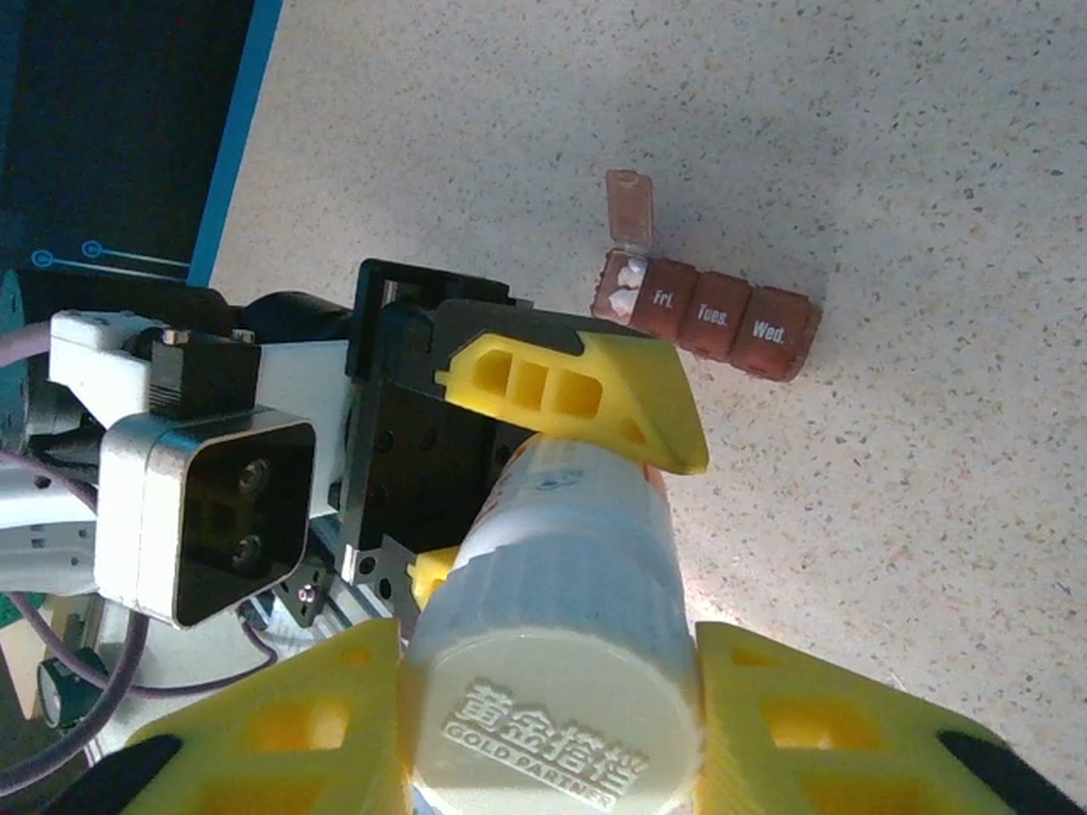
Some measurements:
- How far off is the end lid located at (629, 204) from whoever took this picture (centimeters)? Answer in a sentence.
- From the lens, the end lid located at (629, 204) is about 32.9 centimeters away.
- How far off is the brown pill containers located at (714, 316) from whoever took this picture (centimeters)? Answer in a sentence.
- From the lens, the brown pill containers located at (714, 316) is about 31.4 centimeters away.
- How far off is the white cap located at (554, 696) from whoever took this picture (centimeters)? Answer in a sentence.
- From the lens, the white cap located at (554, 696) is about 7.7 centimeters away.
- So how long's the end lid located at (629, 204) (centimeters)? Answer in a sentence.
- The estimate for the length of the end lid located at (629, 204) is 4.1 centimeters.
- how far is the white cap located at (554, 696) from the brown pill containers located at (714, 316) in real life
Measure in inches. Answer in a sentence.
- The direct distance between the brown pill containers located at (714, 316) and the white cap located at (554, 696) works out to 10.3 inches.
